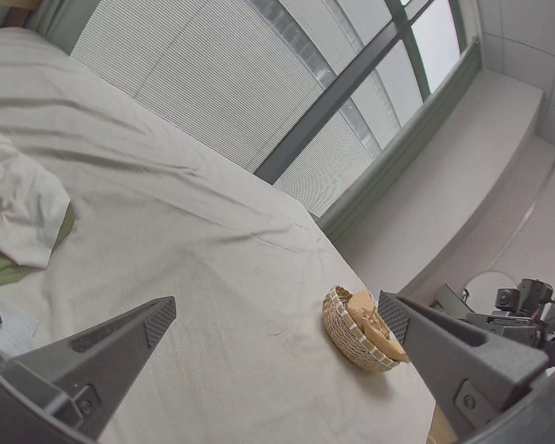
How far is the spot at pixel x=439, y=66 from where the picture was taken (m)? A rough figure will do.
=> The depth is 1.39m.
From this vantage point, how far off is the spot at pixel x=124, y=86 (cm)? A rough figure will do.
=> Somewhere near 78cm.
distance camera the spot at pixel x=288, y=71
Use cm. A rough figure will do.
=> Estimated at 110cm.
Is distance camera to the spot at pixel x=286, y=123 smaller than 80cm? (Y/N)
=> N
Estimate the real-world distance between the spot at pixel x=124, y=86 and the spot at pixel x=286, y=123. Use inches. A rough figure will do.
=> Straight line: 39in.
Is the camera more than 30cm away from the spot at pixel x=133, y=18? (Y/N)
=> Y
